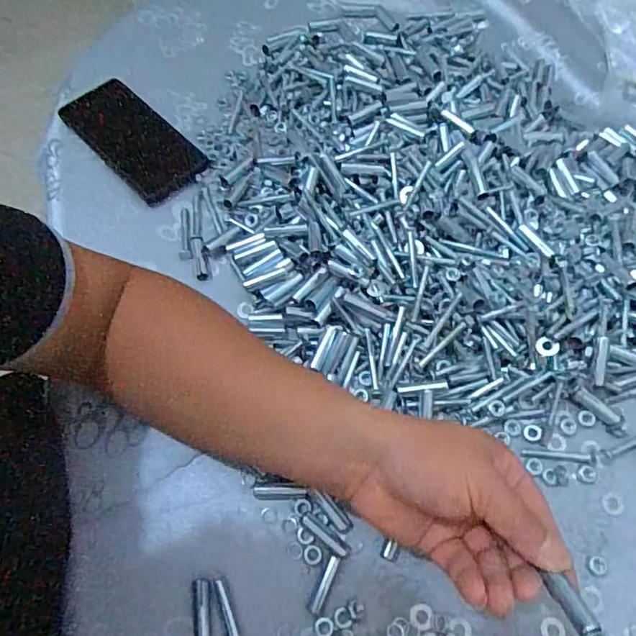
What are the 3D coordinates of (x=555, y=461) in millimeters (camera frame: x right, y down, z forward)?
(184, 111, 406)

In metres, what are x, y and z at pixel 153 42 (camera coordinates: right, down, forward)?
(-0.193, -0.324, 0.616)

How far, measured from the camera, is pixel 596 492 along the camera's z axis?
39.8 centimetres

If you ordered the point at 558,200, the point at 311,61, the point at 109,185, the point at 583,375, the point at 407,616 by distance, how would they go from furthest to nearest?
the point at 311,61 → the point at 109,185 → the point at 558,200 → the point at 583,375 → the point at 407,616

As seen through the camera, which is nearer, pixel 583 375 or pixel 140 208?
pixel 583 375

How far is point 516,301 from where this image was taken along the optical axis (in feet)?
1.411

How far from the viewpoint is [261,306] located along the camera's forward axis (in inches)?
17.77

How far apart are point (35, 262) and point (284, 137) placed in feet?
0.968

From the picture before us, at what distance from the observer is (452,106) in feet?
1.710

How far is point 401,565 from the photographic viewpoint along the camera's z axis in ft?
1.219

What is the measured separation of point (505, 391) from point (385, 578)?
166 millimetres

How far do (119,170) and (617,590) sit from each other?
0.555m

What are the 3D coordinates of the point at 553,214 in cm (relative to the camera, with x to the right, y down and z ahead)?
(20.6, -9.1, 46.0)

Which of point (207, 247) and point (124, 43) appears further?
point (124, 43)

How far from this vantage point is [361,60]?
1.831ft

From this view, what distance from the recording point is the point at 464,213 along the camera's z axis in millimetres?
468

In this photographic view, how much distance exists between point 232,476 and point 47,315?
17.3 cm

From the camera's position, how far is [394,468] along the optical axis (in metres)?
0.292

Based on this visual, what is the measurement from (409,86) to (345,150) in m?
0.104

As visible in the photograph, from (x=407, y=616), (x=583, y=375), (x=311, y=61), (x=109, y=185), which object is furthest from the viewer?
(x=311, y=61)

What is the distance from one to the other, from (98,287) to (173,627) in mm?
234

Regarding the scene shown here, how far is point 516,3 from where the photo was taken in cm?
65.2

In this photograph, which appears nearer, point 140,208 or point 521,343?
point 521,343
